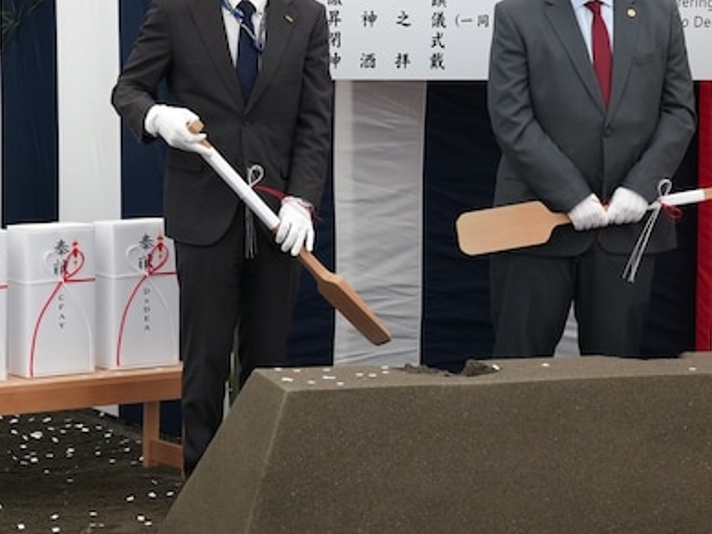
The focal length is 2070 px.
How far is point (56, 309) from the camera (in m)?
5.23
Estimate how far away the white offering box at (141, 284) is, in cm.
532.0
